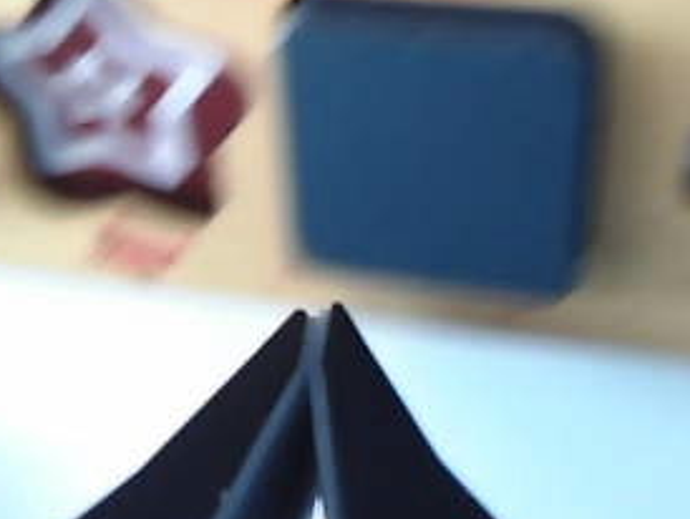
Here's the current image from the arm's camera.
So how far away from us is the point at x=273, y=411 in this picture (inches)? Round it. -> 4in.
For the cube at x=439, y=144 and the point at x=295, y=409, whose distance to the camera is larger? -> The cube at x=439, y=144.
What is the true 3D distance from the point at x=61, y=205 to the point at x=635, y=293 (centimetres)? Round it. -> 7cm.
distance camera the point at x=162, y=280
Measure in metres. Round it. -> 0.16m.
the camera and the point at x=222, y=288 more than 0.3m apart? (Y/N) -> N.
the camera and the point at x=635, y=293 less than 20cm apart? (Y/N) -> Y.
